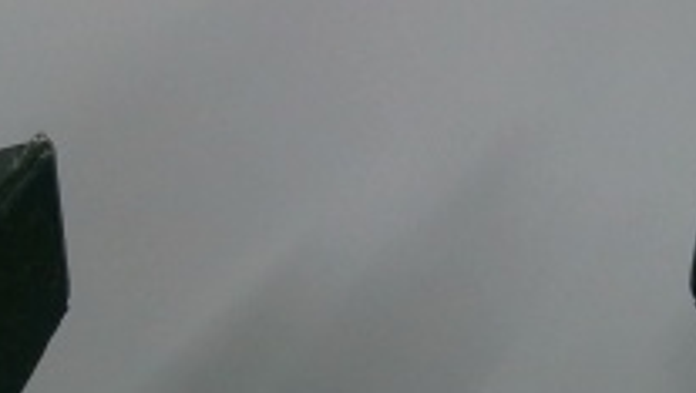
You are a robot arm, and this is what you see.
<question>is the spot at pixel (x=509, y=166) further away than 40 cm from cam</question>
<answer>No.</answer>
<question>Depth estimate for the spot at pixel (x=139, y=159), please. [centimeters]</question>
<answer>I'd say 15.8 cm.</answer>
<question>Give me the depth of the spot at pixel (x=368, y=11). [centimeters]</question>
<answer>About 17.4 cm.</answer>
